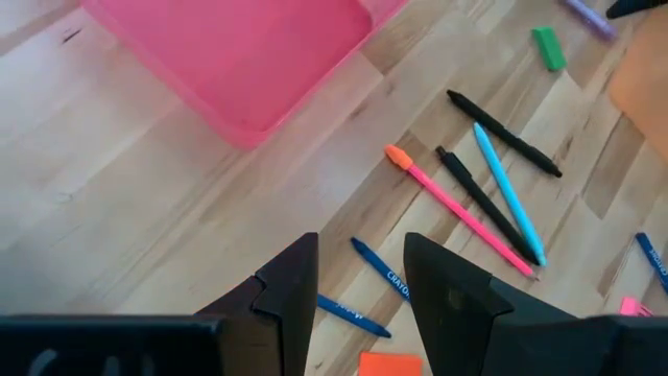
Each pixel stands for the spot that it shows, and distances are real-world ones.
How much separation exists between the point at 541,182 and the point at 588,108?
113 millimetres

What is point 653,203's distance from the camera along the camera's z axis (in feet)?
1.227

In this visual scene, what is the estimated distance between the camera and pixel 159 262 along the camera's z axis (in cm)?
22.0

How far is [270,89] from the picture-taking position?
25.7cm

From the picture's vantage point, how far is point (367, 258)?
262 mm

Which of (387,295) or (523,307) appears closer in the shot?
(523,307)

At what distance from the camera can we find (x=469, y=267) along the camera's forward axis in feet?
0.264

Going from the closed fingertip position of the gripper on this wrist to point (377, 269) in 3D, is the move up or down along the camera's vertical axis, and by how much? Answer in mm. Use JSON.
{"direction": "down", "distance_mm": 42}

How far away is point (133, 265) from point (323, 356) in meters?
0.143

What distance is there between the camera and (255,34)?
0.847 ft

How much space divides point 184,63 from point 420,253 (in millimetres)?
226

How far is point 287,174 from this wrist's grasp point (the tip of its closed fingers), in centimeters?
15.4

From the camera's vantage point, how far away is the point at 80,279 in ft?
0.674

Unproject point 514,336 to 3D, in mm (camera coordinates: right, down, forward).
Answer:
(29, 23, 54)

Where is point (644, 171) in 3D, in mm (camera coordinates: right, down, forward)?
(346, -22, 376)

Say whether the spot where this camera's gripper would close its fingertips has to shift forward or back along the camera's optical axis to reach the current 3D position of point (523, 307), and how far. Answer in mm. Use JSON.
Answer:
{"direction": "back", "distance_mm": 47}

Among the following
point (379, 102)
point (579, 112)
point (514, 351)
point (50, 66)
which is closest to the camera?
point (514, 351)

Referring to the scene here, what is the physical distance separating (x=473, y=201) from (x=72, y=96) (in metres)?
0.313

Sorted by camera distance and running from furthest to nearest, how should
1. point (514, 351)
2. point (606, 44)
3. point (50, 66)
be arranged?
point (606, 44) → point (50, 66) → point (514, 351)

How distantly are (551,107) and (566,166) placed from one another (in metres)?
0.063

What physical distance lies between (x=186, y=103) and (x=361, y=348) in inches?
8.63

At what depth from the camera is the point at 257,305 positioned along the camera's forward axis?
61 millimetres

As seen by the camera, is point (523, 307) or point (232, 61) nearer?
point (523, 307)

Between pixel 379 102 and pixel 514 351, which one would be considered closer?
pixel 514 351

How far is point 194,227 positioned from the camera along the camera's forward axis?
0.229m

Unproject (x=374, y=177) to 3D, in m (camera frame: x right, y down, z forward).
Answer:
(0.031, -0.012, 0.274)

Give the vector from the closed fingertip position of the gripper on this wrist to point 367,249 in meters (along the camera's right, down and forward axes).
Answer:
(0.014, 0.026, 0.152)
